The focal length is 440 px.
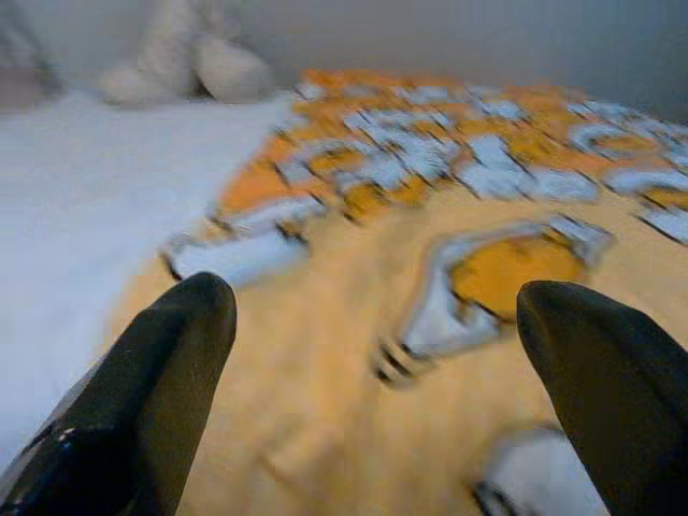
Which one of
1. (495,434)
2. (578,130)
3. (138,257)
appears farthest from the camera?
(578,130)

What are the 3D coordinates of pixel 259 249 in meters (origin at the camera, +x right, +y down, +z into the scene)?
(-0.084, -0.006, 0.428)

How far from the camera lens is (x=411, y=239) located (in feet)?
1.508

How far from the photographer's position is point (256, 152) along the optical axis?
0.795 meters

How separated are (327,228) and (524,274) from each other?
0.207m

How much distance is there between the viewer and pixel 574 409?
8.5cm

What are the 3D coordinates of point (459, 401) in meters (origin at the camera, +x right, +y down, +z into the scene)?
(0.076, 0.096, 0.287)

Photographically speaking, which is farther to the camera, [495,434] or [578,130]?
[578,130]

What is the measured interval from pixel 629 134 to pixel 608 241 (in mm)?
478

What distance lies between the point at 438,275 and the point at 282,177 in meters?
0.334

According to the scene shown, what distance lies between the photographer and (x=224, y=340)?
0.325 feet

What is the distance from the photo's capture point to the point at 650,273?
0.392 meters

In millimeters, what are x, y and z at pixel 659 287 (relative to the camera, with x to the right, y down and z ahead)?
(273, 27, 375)

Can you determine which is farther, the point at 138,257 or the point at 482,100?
the point at 482,100

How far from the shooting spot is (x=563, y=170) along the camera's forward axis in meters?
0.636

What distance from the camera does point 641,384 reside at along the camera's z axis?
65 millimetres

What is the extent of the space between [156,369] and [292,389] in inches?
9.67

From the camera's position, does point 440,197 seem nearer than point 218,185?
Yes

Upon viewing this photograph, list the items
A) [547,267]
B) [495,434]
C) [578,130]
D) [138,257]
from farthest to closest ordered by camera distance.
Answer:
[578,130] > [138,257] > [547,267] > [495,434]

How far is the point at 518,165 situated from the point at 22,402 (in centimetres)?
65.7

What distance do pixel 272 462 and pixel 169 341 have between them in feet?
0.760

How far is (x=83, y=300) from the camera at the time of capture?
16.62 inches

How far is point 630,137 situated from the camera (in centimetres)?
77.8
